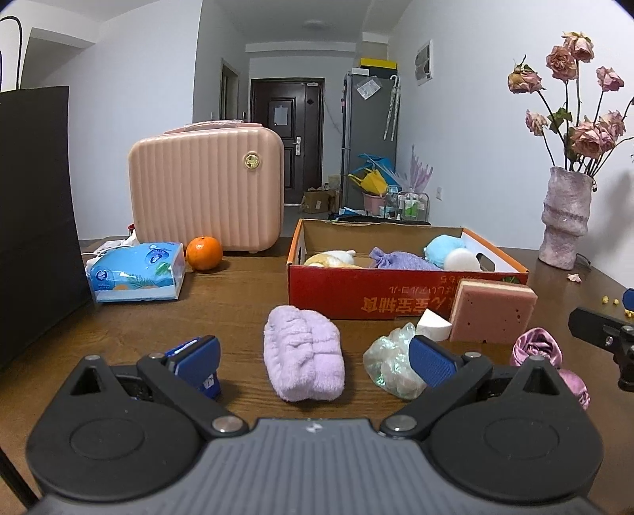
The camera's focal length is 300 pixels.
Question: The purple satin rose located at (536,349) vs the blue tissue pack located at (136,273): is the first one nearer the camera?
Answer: Yes

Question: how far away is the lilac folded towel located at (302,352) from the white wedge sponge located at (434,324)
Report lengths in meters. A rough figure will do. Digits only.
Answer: 0.16

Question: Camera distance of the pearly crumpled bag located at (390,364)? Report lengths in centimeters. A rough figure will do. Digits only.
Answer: 23

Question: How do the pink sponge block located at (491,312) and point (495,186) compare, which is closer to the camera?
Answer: pink sponge block located at (491,312)

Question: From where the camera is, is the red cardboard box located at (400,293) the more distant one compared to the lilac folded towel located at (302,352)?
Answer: Yes

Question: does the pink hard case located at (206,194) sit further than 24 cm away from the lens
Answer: Yes

